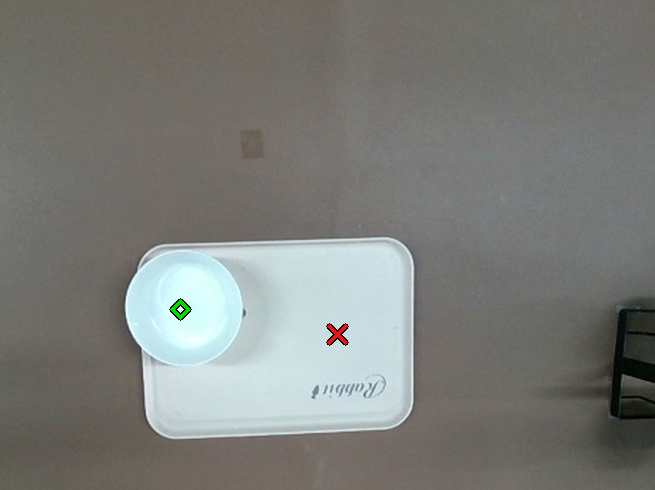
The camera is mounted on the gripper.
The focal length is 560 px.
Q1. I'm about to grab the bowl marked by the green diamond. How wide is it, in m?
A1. 0.120 m

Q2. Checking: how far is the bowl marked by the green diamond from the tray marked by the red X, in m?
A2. 0.177 m

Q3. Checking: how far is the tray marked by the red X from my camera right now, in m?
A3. 0.630 m

